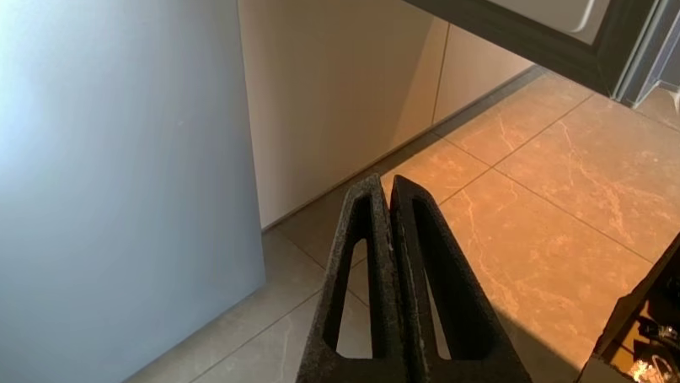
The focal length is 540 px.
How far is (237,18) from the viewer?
2.560 feet

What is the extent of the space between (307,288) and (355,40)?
0.534 meters

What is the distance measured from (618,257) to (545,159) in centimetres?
36.1

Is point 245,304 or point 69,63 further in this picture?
point 245,304

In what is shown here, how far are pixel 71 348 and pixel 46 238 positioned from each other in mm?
239

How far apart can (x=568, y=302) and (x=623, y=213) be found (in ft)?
1.164

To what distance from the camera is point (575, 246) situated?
1.293 metres

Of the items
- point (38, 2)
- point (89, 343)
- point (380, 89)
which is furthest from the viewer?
point (380, 89)

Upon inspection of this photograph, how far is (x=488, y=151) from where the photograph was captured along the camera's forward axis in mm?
1541

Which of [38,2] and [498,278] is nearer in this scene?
[38,2]

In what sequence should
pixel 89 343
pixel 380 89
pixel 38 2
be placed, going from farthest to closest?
pixel 380 89 > pixel 89 343 > pixel 38 2

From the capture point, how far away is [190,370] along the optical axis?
1053mm

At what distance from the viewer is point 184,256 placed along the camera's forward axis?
0.952m

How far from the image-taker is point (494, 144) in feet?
5.138

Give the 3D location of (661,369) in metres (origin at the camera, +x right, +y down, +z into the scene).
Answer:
(0.617, 0.343, 1.020)

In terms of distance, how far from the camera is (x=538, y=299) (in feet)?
3.879

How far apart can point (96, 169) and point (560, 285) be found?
3.223 feet

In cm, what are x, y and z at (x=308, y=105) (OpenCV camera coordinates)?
(-6.3, -17.1, 109.1)

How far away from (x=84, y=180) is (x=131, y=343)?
1.219 feet

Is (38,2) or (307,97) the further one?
(307,97)

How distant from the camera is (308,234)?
1.294 m

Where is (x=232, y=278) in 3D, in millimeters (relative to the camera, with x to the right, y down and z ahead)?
(-215, 175, 1084)

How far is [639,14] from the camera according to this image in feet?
1.118
